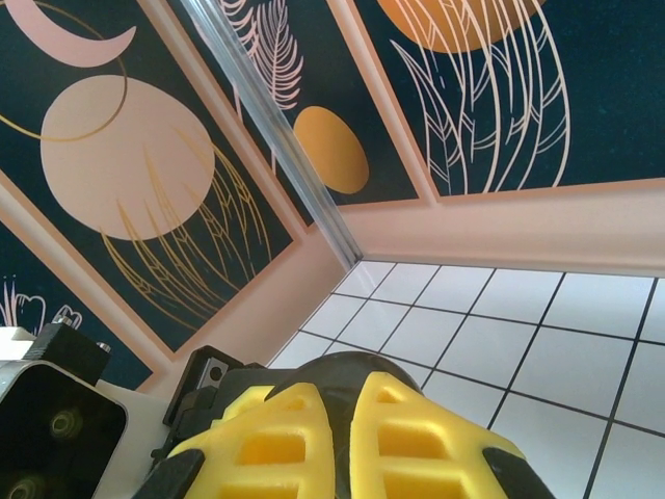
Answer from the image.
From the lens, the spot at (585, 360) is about 43.8 centimeters away.
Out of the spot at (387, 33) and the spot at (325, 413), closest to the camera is the spot at (325, 413).
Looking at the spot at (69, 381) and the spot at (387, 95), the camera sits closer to the spot at (69, 381).
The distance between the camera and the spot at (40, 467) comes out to 11.1 centimeters.
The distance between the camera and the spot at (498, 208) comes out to 60.4 centimeters.
